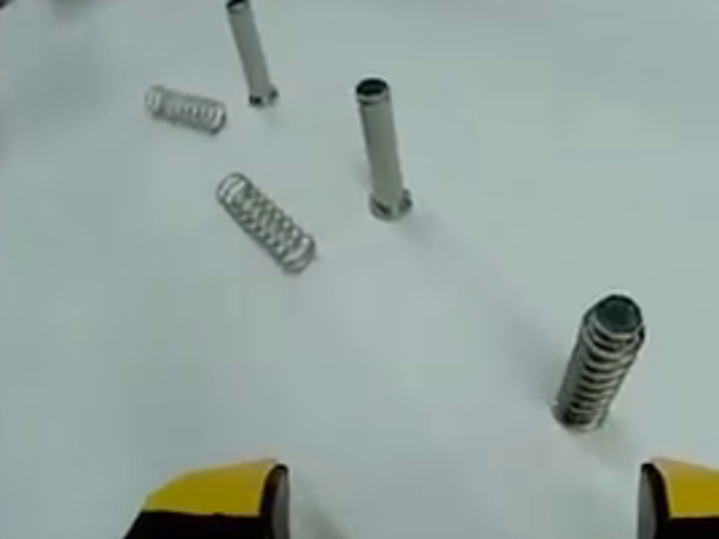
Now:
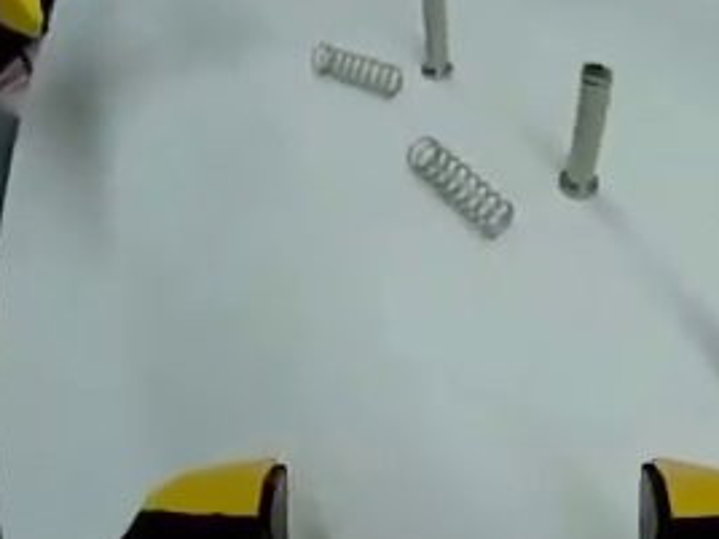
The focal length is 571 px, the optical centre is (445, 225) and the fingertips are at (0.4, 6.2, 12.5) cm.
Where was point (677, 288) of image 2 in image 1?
[494, 308]
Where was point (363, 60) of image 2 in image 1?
[188, 99]
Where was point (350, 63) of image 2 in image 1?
[177, 103]
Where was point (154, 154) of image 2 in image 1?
[10, 217]
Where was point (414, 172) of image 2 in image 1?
[225, 211]
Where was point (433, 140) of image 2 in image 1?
[241, 176]
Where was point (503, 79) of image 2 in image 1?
[329, 99]
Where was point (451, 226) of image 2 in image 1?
[258, 264]
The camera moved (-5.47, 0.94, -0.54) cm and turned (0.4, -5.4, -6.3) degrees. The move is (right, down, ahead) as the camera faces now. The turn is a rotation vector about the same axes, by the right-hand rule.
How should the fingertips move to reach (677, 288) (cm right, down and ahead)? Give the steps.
In image 1: (494, 308)
Lens distortion: too large to triangulate
Depth ≈ 20.0 cm
Right of the camera ≈ 8.7 cm
Down from the camera ≈ 2.4 cm
Offset = (right, down, depth) − fingertips = (8.7, 2.4, 20.0) − (0.4, 6.2, 12.5) = (8.3, -3.8, 7.5) cm
Between the fingers? no
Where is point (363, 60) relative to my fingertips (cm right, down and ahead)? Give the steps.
In image 1: (188, 99)
Lens distortion: too large to triangulate
Depth ≈ 28.5 cm
Right of the camera ≈ -4.3 cm
Down from the camera ≈ -8.6 cm
Offset = (right, down, depth) − fingertips = (-4.3, -8.6, 28.5) − (0.4, 6.2, 12.5) = (-4.7, -14.8, 16.0) cm
Between the fingers? no
